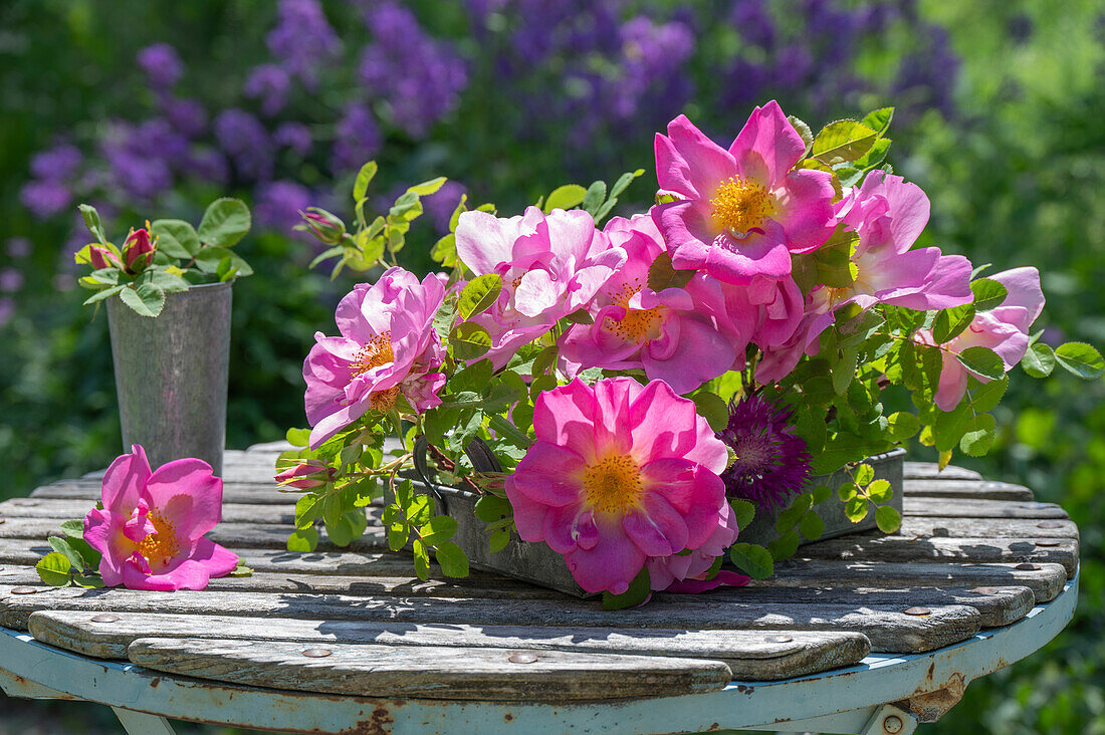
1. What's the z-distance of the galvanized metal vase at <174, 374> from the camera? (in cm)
Roughly 99.9 centimetres.
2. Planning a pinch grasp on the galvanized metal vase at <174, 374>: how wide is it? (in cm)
My estimate is 6.6 centimetres.
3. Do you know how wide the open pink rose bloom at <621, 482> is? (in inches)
Best guess: 4.3 inches.
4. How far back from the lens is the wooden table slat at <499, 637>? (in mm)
800 millimetres from the camera.
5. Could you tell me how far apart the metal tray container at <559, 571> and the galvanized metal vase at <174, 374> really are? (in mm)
About 284 millimetres, straight-line.
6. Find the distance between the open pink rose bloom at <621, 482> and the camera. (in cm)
About 81.1 centimetres from the camera.
